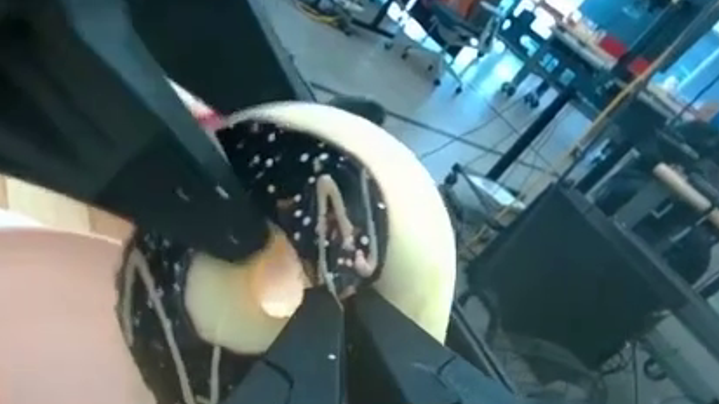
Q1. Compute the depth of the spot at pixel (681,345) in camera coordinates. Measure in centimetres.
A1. 241.4

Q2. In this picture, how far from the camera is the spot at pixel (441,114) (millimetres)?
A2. 4021

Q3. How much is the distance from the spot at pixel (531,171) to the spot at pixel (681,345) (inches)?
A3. 55.0

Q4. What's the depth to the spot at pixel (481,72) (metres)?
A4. 4.595

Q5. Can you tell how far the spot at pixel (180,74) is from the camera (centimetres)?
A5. 17.4

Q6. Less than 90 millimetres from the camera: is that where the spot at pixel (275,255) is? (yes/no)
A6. no

